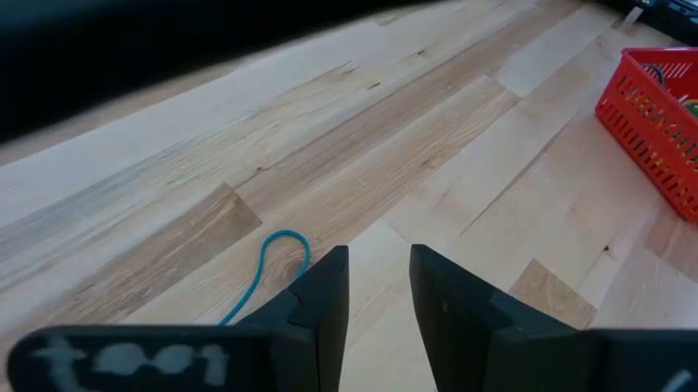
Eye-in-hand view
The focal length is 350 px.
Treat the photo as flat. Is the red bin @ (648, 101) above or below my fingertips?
above
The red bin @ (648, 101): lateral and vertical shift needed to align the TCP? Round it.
right: 9 in, then up: 1 in
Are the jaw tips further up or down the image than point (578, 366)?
up
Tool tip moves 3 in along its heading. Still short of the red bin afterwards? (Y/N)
Y
